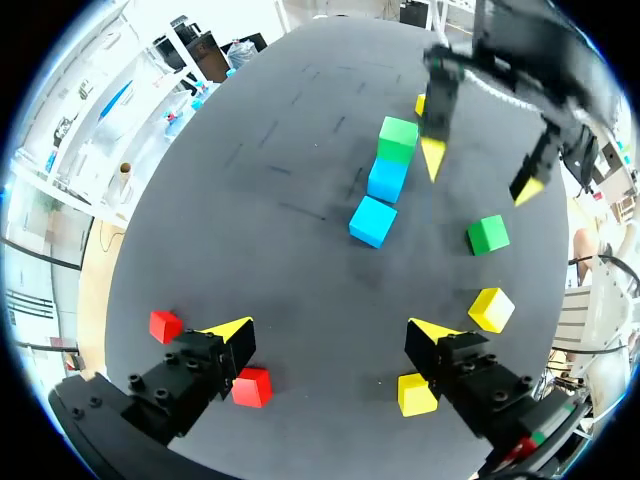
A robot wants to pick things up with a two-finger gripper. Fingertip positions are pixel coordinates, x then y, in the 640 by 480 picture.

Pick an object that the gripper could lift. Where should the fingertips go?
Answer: [[346, 214], [396, 240]]

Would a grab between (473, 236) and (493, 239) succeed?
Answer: No

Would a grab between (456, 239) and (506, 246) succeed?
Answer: Yes

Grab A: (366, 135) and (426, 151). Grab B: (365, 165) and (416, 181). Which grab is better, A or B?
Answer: A

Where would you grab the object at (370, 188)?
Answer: [[352, 151], [433, 153]]

